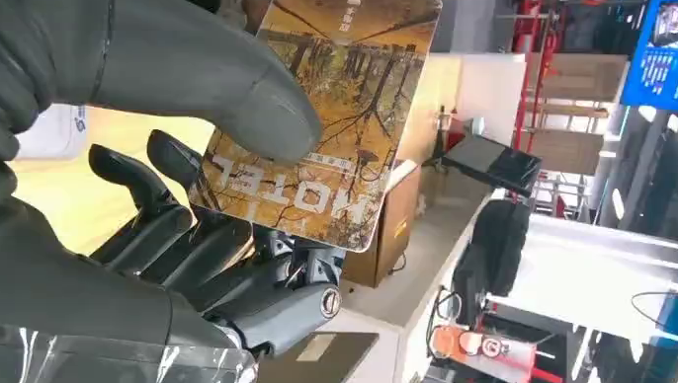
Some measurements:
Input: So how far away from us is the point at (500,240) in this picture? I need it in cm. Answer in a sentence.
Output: The image puts the point at (500,240) at a depth of 103.1 centimeters.
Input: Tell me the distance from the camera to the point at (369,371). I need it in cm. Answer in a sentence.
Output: The estimated depth of the point at (369,371) from the camera is 67.1 centimeters.
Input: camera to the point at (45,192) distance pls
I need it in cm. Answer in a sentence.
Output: The z-distance from the camera to the point at (45,192) is 35.3 centimeters.
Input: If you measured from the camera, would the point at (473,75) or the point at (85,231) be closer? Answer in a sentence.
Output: Between the point at (473,75) and the point at (85,231), the lens is nearest to the point at (85,231).
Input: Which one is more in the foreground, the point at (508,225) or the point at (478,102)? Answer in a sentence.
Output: Of the point at (478,102) and the point at (508,225), the one nearer the lens is the point at (508,225).
